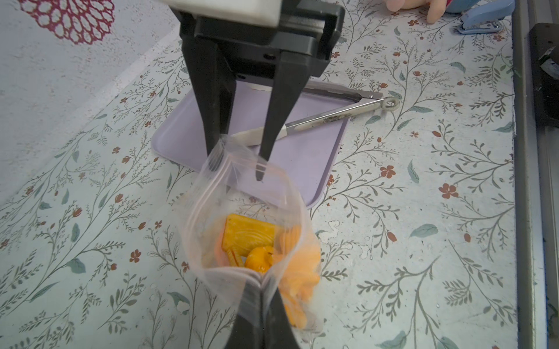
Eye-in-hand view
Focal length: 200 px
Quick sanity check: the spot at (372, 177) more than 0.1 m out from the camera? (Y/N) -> Y
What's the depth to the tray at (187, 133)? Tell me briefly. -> Around 0.345 m.
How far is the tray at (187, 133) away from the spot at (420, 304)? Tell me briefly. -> Best guess: 0.371 m.
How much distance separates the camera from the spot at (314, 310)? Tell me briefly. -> The camera is 0.192 m from the spot at (314, 310).
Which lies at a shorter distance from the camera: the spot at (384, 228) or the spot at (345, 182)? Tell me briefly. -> The closer one is the spot at (384, 228).
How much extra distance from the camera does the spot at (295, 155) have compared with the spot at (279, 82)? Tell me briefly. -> It's 0.162 m farther away.
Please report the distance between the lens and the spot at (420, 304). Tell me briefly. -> Close to 0.179 m.
